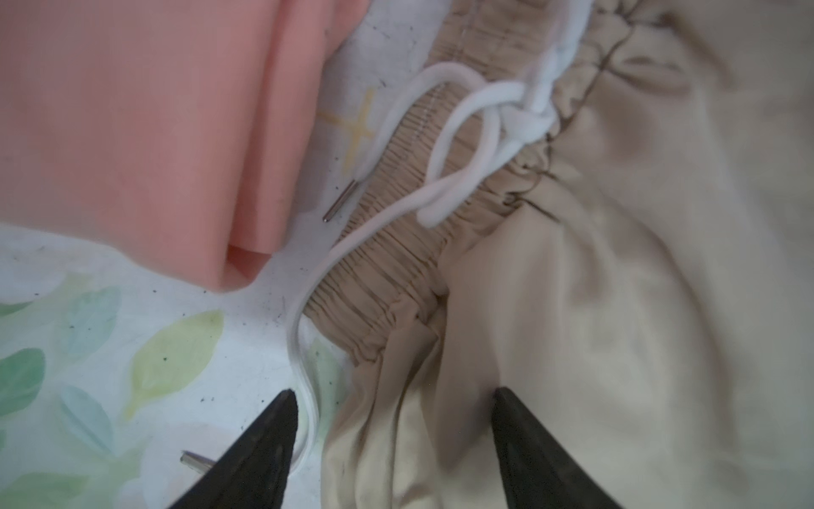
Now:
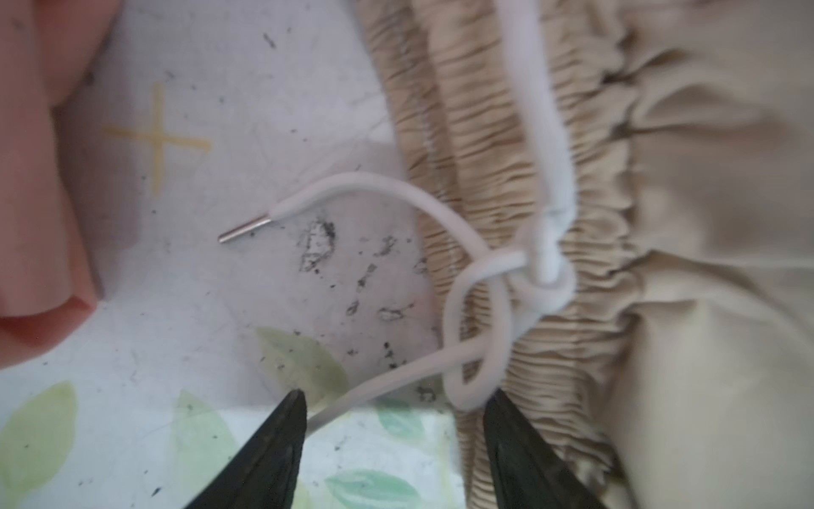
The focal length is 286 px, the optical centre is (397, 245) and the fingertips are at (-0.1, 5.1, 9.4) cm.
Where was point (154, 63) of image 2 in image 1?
[373, 71]
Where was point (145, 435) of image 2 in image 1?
[271, 370]
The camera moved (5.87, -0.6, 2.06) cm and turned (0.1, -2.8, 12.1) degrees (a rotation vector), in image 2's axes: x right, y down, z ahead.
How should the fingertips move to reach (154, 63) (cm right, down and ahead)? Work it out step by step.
In image 1: (373, 71)
Lens distortion: small
Without the rotation = (373, 71) rotated by (-0.1, 2.8, -12.1) degrees = (351, 80)
Shift in x = 351 - 154 = 197 px
Pixels from centre = 351 - 397 = -46 px
Depth = (focal length × move right - pixels from centre × move ahead) / shift = (286 × 5.87 - (-46) × 2.06) / 197 = (1678.82 - (-94.76)) / 197 = 1773.58 / 197 = 9.0 cm
Right of the camera ≈ -7.6 cm
Down from the camera ≈ -5.4 cm
Offset = (right, down, depth) - fingertips = (-7.6, -5.4, 9.0) - (-0.1, 5.1, 9.4) = (-7.5, -10.5, -0.4) cm
Between the fingers? no
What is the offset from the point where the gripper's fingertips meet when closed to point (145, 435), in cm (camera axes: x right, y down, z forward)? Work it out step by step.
In image 1: (271, 370)
Lens distortion: small
Without the rotation = (271, 370) rotated by (-0.1, 2.8, -12.1) degrees = (315, 390)
Shift in x = 315 - 145 = 170 px
Pixels from centre = 315 - 397 = -82 px
Depth = (focal length × move right - pixels from centre × move ahead) / shift = (286 × 5.87 - (-82) × 2.06) / 170 = (1678.82 - (-168.92)) / 170 = 1847.74 / 170 = 10.9 cm
Right of the camera ≈ -9.6 cm
Down from the camera ≈ 6.8 cm
Offset = (right, down, depth) - fingertips = (-9.6, 6.8, 10.9) - (-0.1, 5.1, 9.4) = (-9.5, 1.7, 1.5) cm
Between the fingers? no
